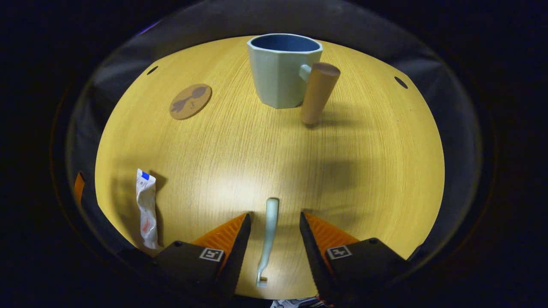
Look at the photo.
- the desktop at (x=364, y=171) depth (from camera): 15.3 centimetres.
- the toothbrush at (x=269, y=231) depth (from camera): 13.6 centimetres.
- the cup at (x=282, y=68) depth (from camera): 10.8 centimetres.
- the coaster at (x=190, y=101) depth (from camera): 18.3 centimetres.
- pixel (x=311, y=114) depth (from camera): 13.1 centimetres.
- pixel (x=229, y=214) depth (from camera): 14.5 centimetres.
